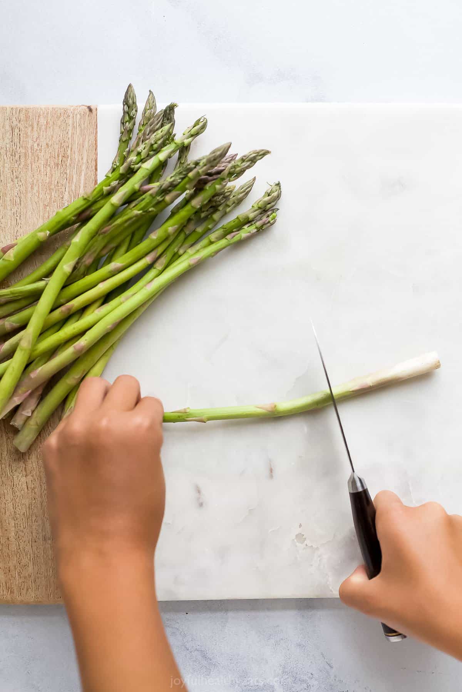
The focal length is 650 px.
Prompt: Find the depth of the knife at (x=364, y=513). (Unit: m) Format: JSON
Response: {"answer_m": 0.420}

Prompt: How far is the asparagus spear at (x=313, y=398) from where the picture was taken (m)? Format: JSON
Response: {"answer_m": 0.447}

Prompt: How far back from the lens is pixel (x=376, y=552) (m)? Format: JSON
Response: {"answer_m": 0.418}

